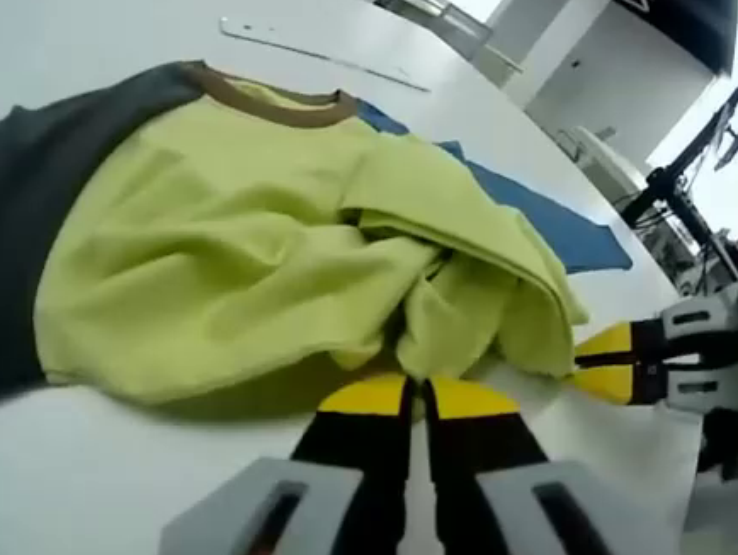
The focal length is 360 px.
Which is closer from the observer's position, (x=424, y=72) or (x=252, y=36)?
(x=252, y=36)

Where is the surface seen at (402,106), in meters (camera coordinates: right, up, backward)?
(0.034, 0.187, -0.360)

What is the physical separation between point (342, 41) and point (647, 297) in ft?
1.850

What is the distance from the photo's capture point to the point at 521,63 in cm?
325.1

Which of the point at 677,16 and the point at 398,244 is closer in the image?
the point at 398,244

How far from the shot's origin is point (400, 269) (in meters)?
0.128

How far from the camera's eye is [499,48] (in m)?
3.407

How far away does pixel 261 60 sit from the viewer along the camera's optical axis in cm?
27.5

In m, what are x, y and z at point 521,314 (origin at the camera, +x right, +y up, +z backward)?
(0.069, -0.018, -0.154)

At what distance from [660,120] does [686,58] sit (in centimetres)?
99.6

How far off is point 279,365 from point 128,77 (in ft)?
0.670

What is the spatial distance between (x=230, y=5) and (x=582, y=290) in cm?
52.1

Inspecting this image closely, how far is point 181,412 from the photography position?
0.097 meters

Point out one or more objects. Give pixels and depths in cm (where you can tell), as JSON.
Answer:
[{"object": "white table", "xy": [41, 14]}, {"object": "garment", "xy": [262, 251], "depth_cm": 12.3}, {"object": "blue template", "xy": [560, 227], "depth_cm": 35.7}]

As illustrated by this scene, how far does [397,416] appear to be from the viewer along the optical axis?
9.5 centimetres

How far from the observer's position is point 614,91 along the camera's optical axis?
10.991ft

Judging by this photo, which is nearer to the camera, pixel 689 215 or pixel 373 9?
pixel 689 215

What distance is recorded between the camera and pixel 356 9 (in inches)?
24.84
